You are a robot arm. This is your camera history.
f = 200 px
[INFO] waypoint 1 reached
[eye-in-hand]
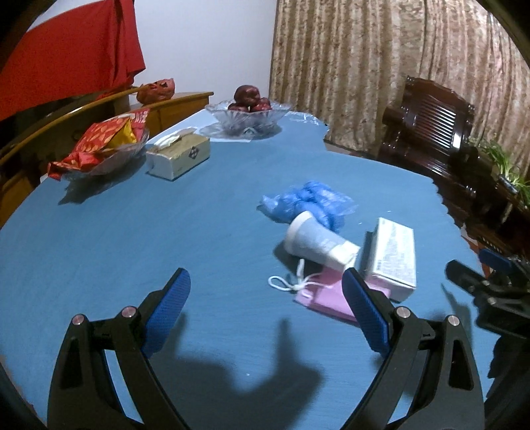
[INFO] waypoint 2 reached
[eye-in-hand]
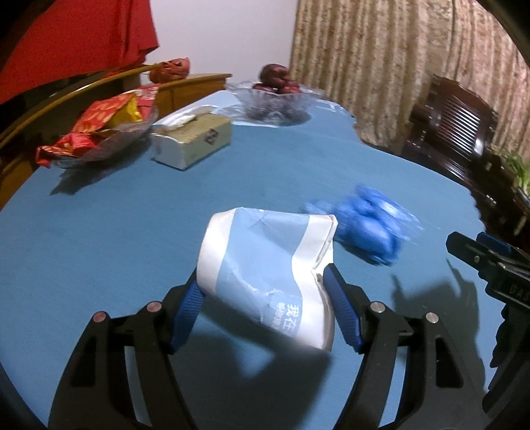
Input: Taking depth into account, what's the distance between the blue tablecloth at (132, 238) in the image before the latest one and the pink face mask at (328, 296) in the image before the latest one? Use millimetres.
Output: 260 mm
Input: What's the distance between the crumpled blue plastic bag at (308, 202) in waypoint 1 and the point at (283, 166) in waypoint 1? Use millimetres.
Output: 171 mm
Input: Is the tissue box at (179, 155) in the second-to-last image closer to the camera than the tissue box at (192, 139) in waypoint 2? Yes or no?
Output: No
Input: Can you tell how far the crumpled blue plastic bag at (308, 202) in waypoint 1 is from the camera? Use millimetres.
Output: 259 mm
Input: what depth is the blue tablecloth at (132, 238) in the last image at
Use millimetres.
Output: 192 mm
